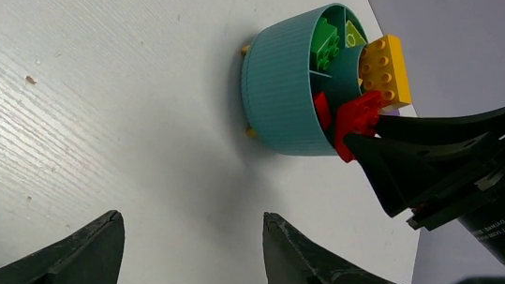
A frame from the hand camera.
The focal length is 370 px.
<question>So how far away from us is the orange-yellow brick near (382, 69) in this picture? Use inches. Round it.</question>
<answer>The depth is 13 inches.</answer>
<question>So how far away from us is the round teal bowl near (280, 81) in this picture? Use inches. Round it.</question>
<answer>The depth is 13 inches.</answer>
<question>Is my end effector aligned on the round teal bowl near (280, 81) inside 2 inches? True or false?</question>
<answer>False</answer>
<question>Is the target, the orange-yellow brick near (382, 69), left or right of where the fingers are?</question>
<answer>Right, I think.</answer>
